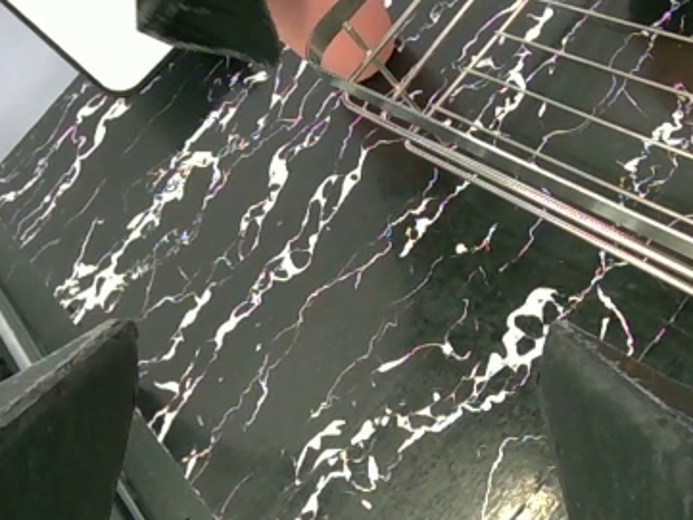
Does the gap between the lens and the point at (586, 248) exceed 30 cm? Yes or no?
yes

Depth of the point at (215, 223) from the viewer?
51.9 cm

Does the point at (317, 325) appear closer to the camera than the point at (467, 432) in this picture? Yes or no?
no

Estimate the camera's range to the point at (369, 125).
49.2 cm

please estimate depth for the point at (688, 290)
31.6 cm

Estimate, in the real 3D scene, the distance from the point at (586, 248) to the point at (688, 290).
6.7 cm

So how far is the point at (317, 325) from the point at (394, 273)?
5.4 cm

